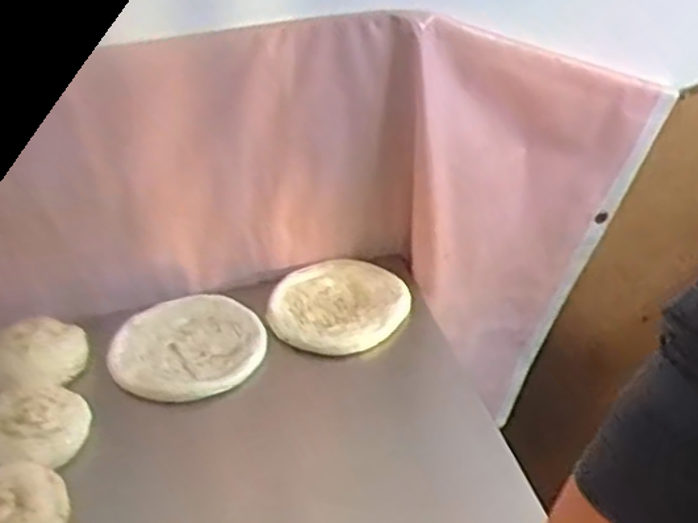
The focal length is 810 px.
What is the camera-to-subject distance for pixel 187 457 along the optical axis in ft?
2.049

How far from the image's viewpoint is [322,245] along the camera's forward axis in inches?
31.29

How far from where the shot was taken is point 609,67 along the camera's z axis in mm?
770

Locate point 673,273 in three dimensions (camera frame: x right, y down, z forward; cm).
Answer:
(38.6, 1.5, 95.4)

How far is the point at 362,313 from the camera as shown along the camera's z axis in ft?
2.448

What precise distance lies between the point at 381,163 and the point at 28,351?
339mm

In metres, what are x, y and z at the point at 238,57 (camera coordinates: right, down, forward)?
(-0.086, -0.160, 0.642)

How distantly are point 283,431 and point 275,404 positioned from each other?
2.7 centimetres

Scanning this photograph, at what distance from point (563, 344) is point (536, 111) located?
1.026 feet

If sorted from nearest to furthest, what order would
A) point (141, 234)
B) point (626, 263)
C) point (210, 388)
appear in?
1. point (210, 388)
2. point (141, 234)
3. point (626, 263)

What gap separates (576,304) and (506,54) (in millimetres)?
338

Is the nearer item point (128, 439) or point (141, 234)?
point (128, 439)

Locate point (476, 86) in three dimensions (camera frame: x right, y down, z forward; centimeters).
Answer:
(11.3, -15.5, 71.8)

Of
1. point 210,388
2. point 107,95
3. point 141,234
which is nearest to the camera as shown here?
point 107,95

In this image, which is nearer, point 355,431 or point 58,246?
point 355,431

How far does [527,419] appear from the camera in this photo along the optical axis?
986mm

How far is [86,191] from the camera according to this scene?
27.65 inches

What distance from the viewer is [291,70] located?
0.674 metres

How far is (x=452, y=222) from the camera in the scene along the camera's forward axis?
0.791 meters

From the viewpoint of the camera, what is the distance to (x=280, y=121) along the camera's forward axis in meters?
0.692

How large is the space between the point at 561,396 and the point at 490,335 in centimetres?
18.1

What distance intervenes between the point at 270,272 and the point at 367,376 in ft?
0.625

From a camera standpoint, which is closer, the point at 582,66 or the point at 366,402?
the point at 366,402
